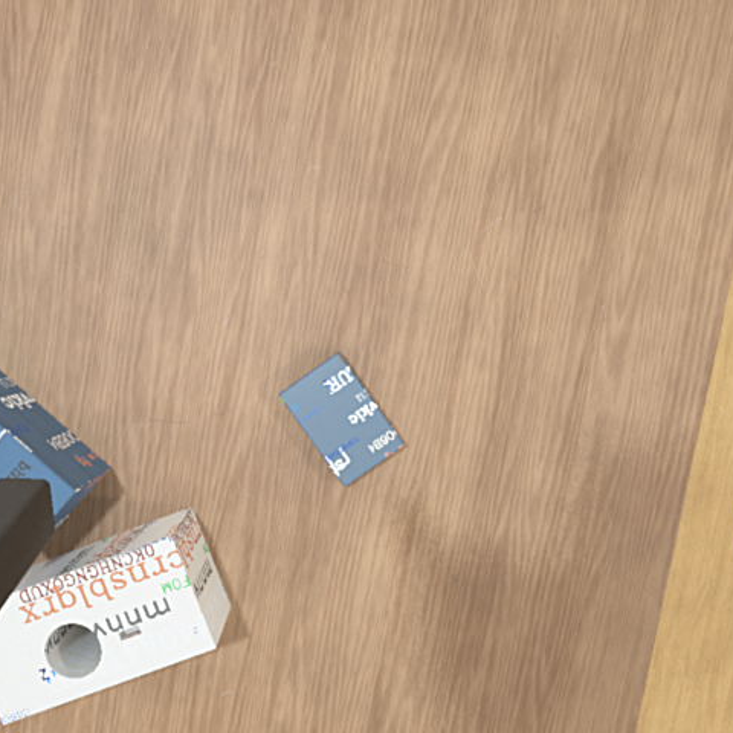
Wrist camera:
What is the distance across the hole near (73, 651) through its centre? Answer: 0.027 m.
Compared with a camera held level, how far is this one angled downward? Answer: 85 deg.
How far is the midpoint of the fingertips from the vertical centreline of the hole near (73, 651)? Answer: 0.185 m.
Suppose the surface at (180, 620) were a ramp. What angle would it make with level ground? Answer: 0 deg.
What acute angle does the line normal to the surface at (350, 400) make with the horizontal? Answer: 90 deg.
